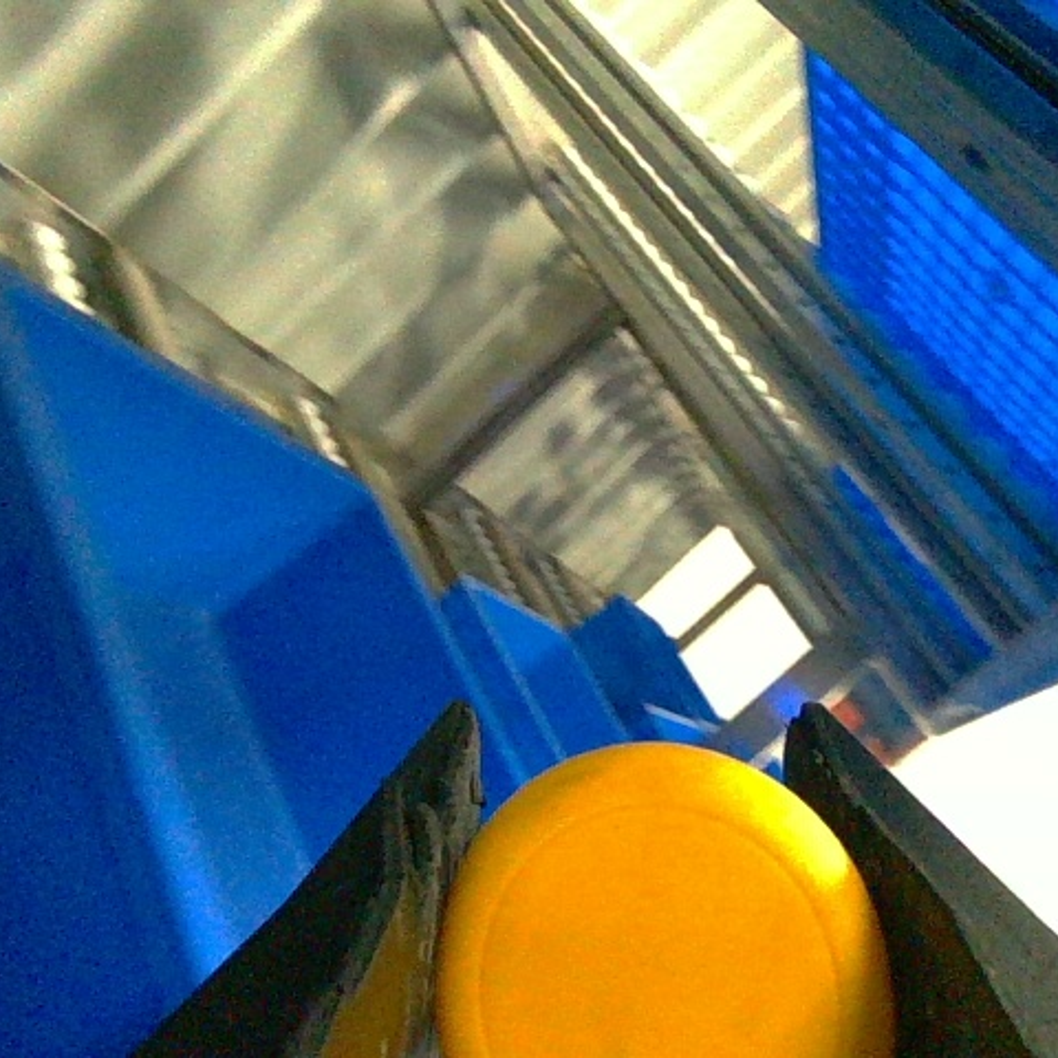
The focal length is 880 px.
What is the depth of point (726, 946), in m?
0.07
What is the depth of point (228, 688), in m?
0.62
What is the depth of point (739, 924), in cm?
7.2
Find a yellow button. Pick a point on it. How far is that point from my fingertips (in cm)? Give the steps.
Where the fingertips would meet: at (625, 726), depth ≈ 10.2 cm
Yellow button: at (664, 907), depth ≈ 7.3 cm
Forward = object depth − fingertip depth = 7.3 − 10.2 = -2.9 cm
Right of the fingertips ≈ 0.1 cm
Down from the fingertips ≈ 0.9 cm
Total distance = √(forward² + right² + down²) = √((-2.9)² + 0.1² + 0.9²) = 3.0 cm
